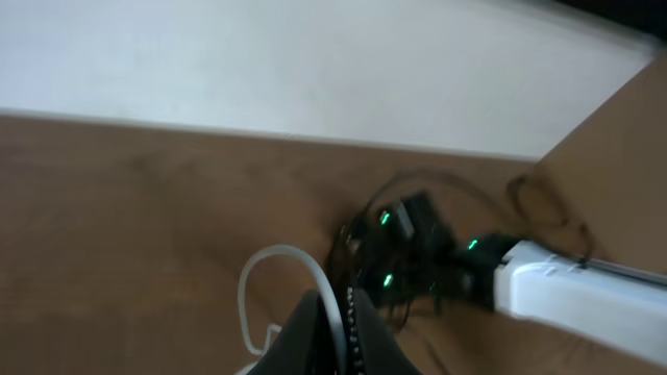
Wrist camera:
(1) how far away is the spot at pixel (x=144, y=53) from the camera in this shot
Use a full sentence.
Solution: The spot at pixel (x=144, y=53) appears at a camera distance of 53cm.
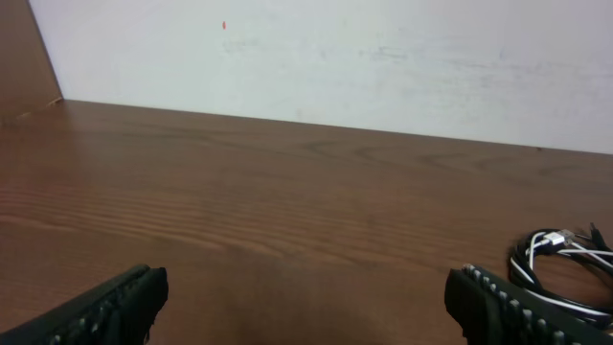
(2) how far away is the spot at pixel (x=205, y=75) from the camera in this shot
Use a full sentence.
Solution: The spot at pixel (x=205, y=75) appears at a camera distance of 59cm.
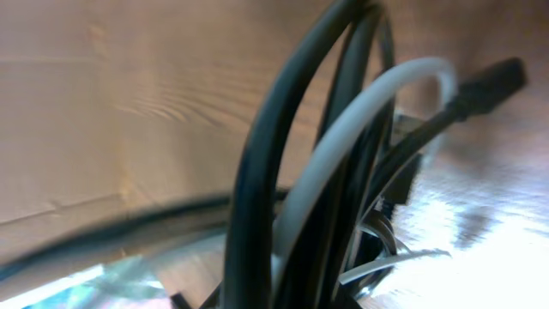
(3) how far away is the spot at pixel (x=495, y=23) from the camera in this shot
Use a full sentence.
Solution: The spot at pixel (x=495, y=23) appears at a camera distance of 12cm.
